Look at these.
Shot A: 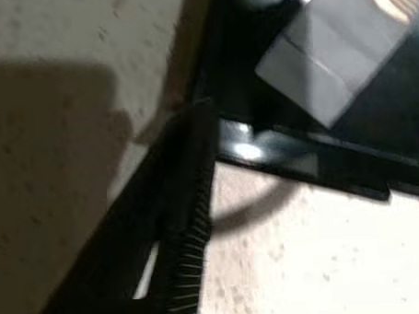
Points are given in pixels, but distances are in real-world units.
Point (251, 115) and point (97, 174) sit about 7 cm from each other.
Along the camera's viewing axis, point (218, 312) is 28 cm out.
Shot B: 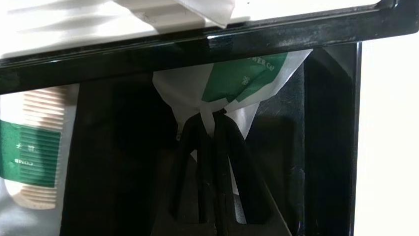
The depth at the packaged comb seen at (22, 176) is 14 cm.
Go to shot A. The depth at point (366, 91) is 24 cm.
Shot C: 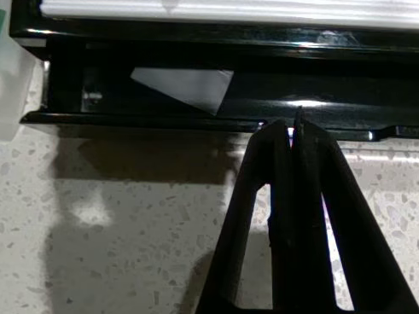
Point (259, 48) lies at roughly 19 cm from the camera.
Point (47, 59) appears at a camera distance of 21 cm.
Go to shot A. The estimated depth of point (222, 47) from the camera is 23 cm.
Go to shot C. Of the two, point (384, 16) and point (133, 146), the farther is point (133, 146).
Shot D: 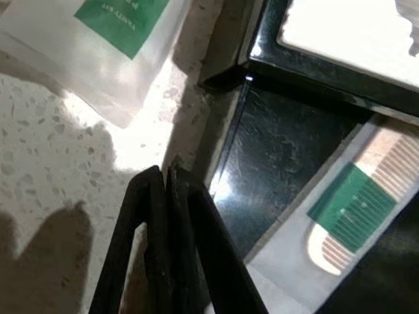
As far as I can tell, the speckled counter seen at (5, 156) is 20 cm from the camera.
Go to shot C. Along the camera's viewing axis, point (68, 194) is 25 cm out.
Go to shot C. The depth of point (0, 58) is 24 cm.
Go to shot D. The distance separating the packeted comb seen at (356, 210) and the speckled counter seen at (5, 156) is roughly 15 cm.
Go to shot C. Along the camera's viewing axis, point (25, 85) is 25 cm out.
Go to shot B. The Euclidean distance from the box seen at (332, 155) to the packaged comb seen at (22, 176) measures 14 cm.
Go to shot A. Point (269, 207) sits 27 cm from the camera.
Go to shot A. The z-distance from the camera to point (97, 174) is 26 cm.
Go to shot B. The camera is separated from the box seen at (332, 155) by 14 cm.
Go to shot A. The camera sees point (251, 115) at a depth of 24 cm.
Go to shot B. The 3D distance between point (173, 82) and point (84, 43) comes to 4 cm.
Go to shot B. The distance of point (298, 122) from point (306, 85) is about 2 cm.
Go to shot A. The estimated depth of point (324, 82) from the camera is 24 cm.
